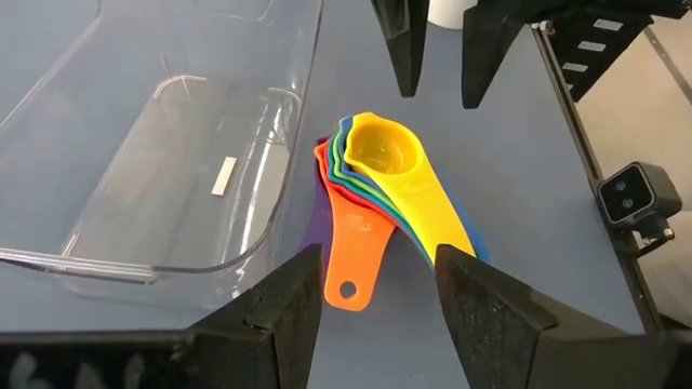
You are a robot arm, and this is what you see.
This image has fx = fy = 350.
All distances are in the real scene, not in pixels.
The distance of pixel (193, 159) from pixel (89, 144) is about 9.3 cm.
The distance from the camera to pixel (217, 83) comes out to 38.0 cm.
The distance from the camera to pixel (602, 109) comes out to 182.4 cm.
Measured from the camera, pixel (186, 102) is 35.9 cm away.
